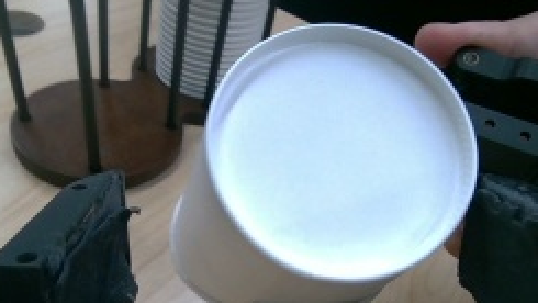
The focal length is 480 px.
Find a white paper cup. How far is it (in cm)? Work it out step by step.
Location: (330, 187)
Edge pixels: (204, 138), (456, 224)
Size in the image = sqrt((456 - 204)^2 + (224 - 138)^2) = 266 px
Physical size ≈ 5.3 cm
Distance = focal length * physical size / size in the image = 480 * 5.3 / 266 = 9.6 cm
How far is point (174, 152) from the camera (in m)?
0.301
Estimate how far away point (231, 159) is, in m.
0.100
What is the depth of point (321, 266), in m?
0.095
